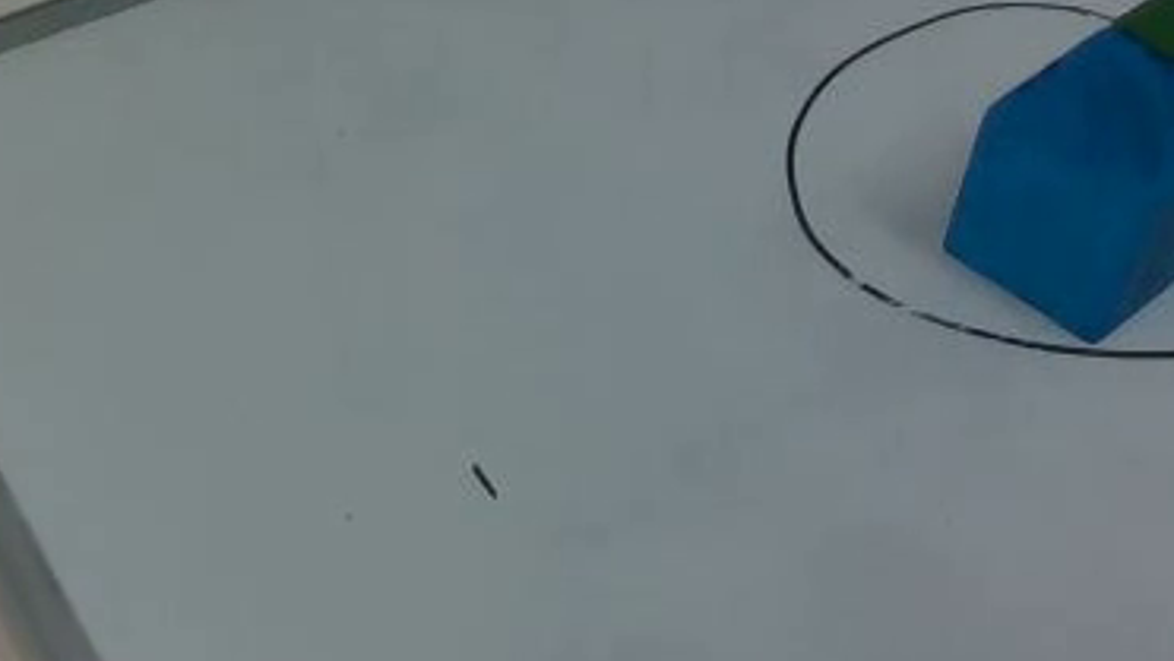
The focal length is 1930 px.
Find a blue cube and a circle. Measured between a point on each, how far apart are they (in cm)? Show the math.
Blue cube: at (1112, 162), depth ≈ 47.6 cm
Circle: at (922, 93), depth ≈ 57.3 cm
Offset across the image ≈ 3.9 cm
Depth offset = 57.3 - 47.6 = 9.7 cm
Distance = √(offset across the image² + depth offset²) = √(3.9² + 9.7²) = 10.5 cm
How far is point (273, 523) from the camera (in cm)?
48.3
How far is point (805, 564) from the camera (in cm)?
46.7
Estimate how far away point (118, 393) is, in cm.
51.4
